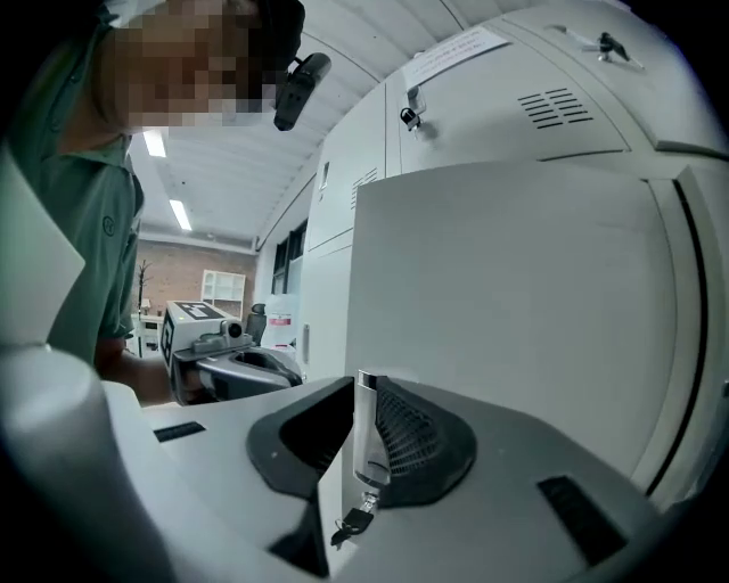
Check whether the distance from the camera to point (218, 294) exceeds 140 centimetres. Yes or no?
Yes
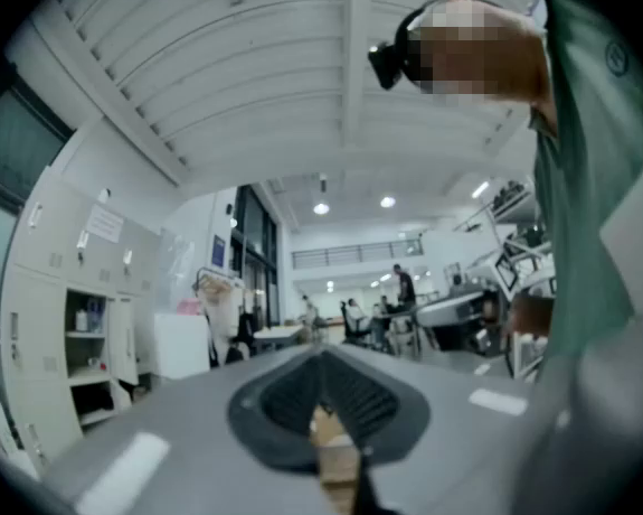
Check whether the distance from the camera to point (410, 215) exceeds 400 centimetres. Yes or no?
Yes
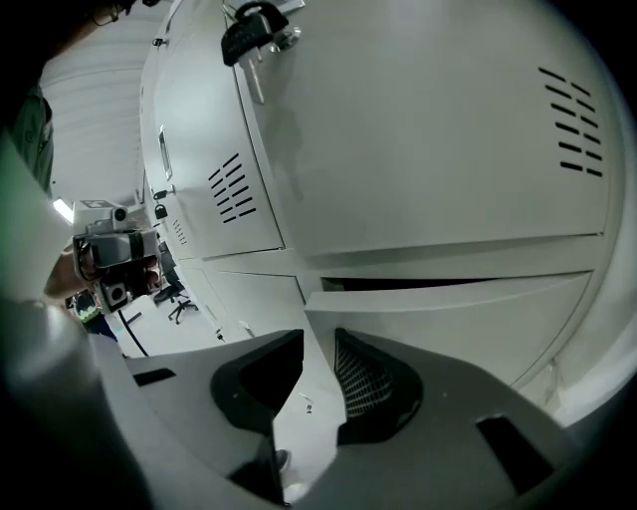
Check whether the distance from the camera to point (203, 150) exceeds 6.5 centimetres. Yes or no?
Yes
